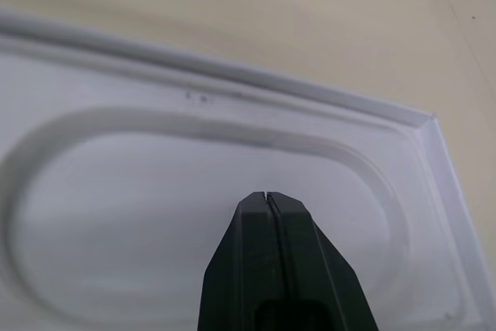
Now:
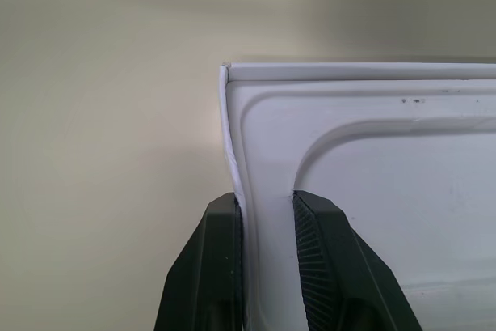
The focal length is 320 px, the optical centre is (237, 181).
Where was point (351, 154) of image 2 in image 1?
[137, 149]
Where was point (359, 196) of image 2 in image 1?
[142, 197]
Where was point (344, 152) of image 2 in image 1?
[128, 145]
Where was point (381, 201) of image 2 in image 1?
[169, 203]
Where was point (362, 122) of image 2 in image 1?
[148, 111]
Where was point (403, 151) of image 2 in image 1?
[200, 148]
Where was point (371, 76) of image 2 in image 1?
[165, 63]
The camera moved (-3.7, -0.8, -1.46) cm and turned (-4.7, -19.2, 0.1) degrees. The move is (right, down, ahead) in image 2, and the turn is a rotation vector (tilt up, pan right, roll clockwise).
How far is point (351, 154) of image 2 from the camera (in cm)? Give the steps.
In image 1: (137, 149)
Lens distortion: small
Without the rotation = (137, 149) rotated by (4.7, 19.2, -0.1) degrees = (247, 124)
Shift in x = 247 - 351 = -104 px
Pixels from centre = 247 - 237 = 10 px
Depth = (focal length * move right - pixels from centre * move ahead) / shift = (320 * (-3.7) - 10 * (-1.46)) / (-104) = (-1184 - (-14.6)) / (-104) = -1169.4 / (-104) = 11.2 cm
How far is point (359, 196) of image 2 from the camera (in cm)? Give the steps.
In image 1: (142, 197)
Lens distortion: small
Without the rotation = (142, 197) rotated by (4.7, 19.2, -0.1) degrees = (252, 170)
Shift in x = 252 - 359 = -107 px
Pixels from centre = 252 - 237 = 15 px
Depth = (focal length * move right - pixels from centre * move ahead) / shift = (320 * (-3.7) - 15 * (-1.46)) / (-107) = (-1184 - (-21.9)) / (-107) = -1162.1 / (-107) = 10.9 cm
